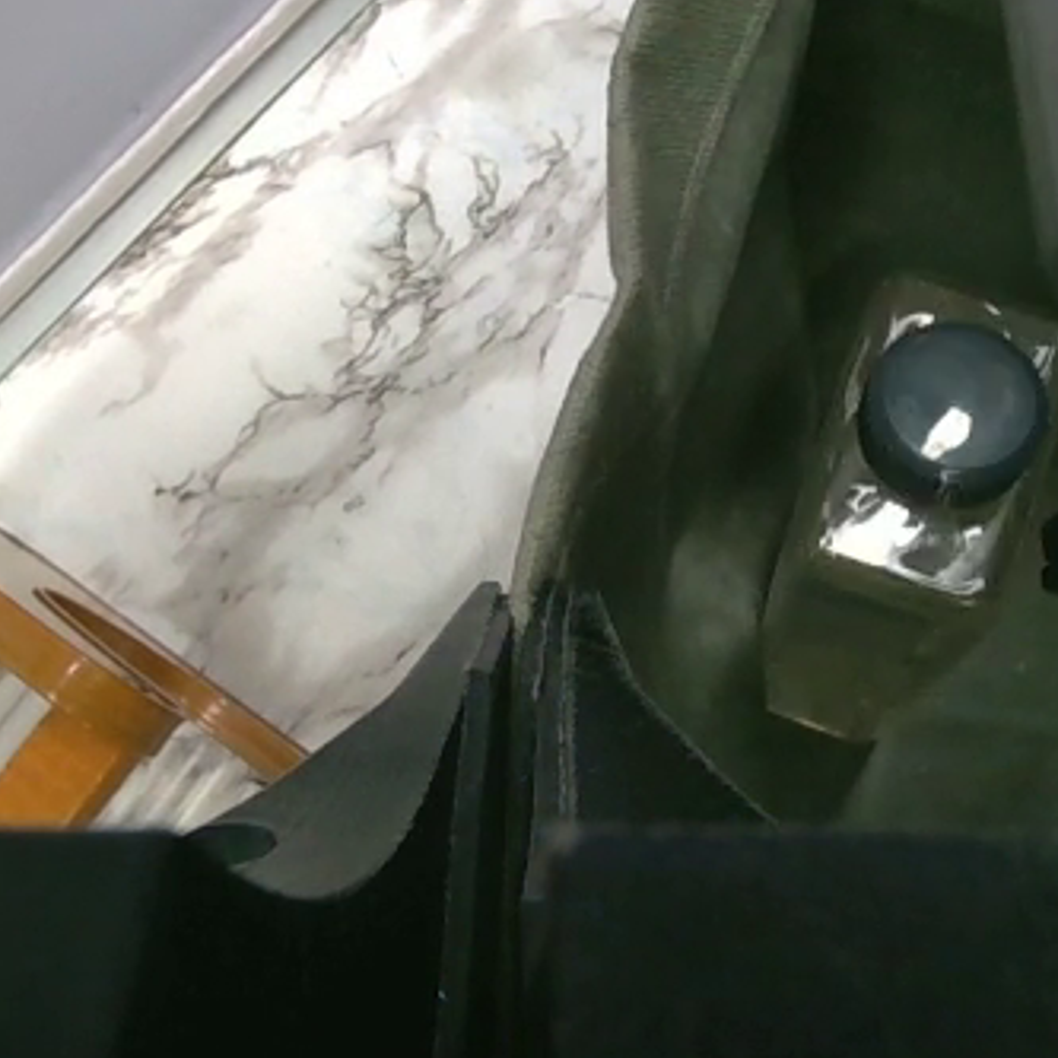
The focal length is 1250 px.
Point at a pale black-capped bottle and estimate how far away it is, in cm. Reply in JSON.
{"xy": [913, 516], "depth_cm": 24.6}
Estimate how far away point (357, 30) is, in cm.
50.3
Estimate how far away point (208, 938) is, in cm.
3.5
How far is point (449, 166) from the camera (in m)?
0.48
